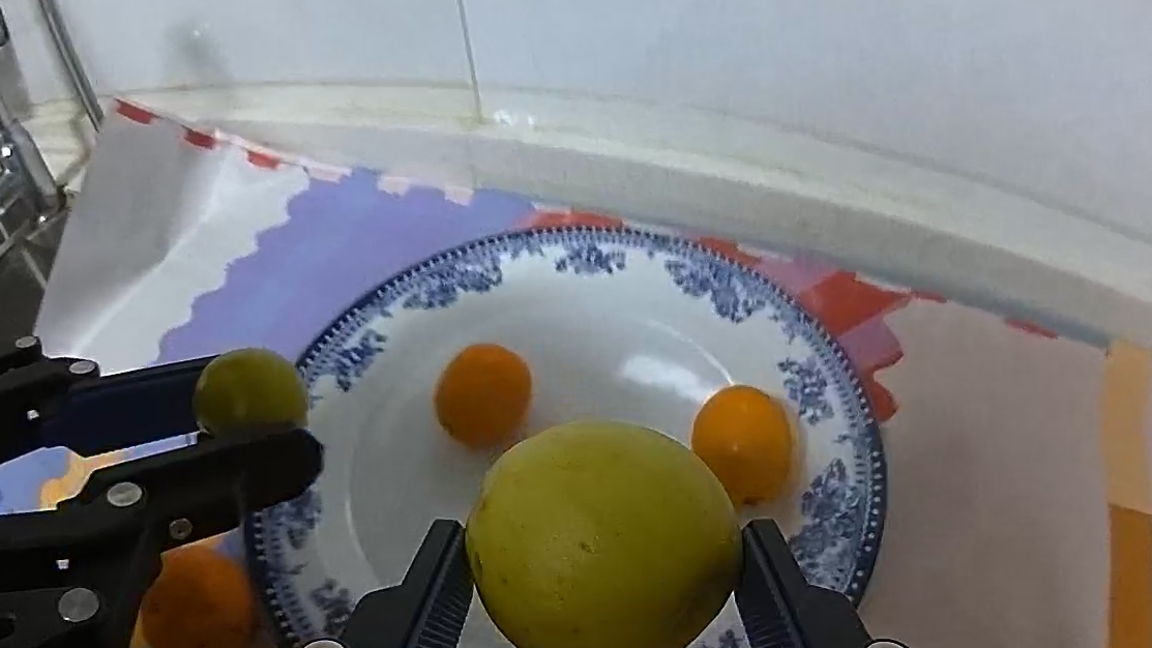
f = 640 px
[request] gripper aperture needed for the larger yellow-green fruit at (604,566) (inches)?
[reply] Roughly 1.8in.
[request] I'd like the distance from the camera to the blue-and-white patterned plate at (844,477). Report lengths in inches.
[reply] Maybe 7.6in.
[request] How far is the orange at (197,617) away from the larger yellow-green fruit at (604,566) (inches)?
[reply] It comes to 5.5in.
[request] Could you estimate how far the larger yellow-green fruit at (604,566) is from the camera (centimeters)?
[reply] It's 9.2cm away.
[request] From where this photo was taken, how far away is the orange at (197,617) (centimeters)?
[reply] The camera is 15.0cm from the orange at (197,617).
